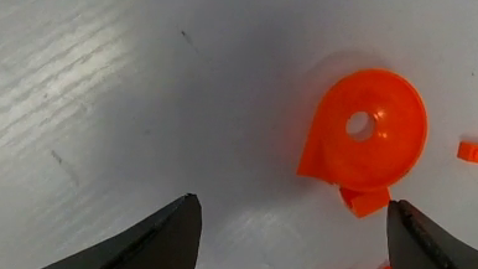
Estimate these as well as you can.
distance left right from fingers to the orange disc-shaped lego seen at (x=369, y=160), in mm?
right 29 mm
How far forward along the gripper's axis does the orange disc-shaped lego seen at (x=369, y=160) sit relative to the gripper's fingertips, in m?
0.039 m
